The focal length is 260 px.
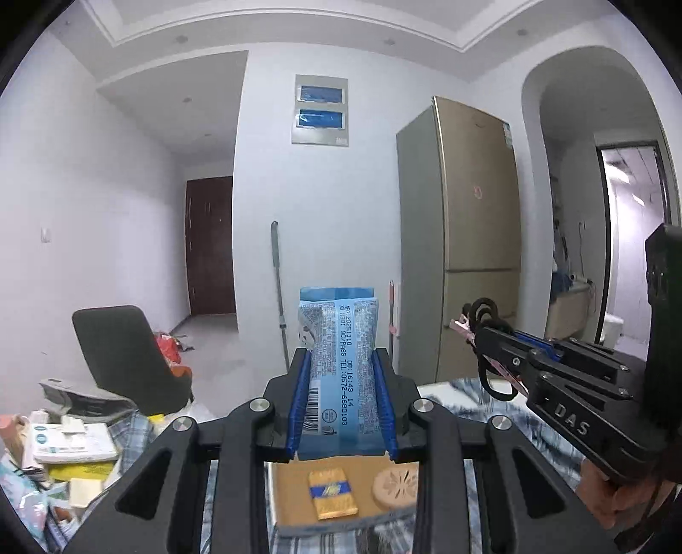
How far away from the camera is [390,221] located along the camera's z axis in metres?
1.471

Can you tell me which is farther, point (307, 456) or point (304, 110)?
point (304, 110)

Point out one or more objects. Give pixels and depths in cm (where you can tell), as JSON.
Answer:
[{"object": "fridge", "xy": [460, 277], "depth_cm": 106.3}, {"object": "yellow-and-blue packet", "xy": [333, 497], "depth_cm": 26.0}, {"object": "hair ties", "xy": [486, 310]}, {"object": "light blue tissue packet", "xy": [338, 341], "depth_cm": 11.0}, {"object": "round tan disc", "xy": [395, 488], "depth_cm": 27.4}, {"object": "open cardboard box", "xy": [293, 489], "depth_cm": 28.4}]

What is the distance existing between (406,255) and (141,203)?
8.731 ft

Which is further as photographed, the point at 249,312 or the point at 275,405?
the point at 249,312

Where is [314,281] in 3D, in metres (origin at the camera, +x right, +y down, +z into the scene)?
(-0.140, -0.034, 1.419)

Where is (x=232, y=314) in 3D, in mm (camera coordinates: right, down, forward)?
(-1687, 414, 3821)

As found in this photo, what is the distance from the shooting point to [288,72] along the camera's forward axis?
1.175 meters

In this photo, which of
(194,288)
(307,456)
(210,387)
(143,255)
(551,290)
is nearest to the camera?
(307,456)

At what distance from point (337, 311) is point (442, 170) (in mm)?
1100

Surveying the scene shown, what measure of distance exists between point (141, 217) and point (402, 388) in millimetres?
3053

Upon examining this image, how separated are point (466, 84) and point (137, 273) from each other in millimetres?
3507

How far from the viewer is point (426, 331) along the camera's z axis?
1254mm

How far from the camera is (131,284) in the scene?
76.98 inches

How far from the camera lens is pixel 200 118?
201.7 centimetres

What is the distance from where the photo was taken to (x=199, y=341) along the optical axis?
277.4 cm

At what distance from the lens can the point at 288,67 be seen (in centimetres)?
116.6

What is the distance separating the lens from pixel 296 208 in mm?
1345
